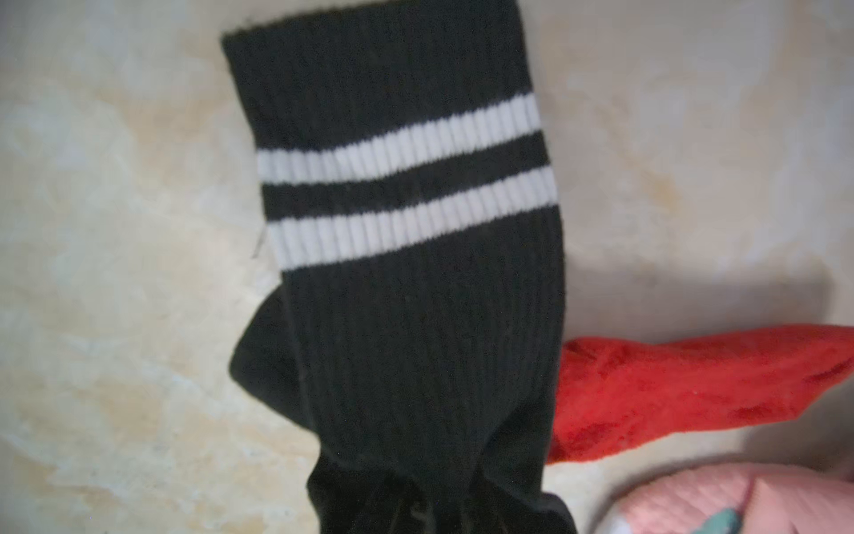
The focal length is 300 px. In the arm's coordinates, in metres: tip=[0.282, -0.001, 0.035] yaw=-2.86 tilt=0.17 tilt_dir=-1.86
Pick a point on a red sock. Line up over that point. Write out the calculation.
Red sock: at (636, 392)
Where the gripper would land: (430, 395)
Offset right in the picture ~ 0.078 m
Offset up in the picture ~ 0.003 m
Picture right, in the arm's axes = (cos(yaw), sin(yaw)) = (cos(-2.86), sin(-2.86)) = (-0.961, -0.278)
Picture up, in the arm's axes = (-sin(yaw), cos(yaw)) = (0.278, -0.961)
Move = offset right * picture right + offset up * picture up = 0.078 * (-0.961, -0.278) + 0.003 * (0.278, -0.961) = (-0.074, -0.025) m
Goal = tip + move = (0.282, -0.001) + (-0.074, -0.025) = (0.208, -0.026) m
Distance to move = sqrt((-0.074)**2 + (-0.025)**2) = 0.078 m
Lined up before the move (within 0.02 m)? 0.078 >= 0.02, so no
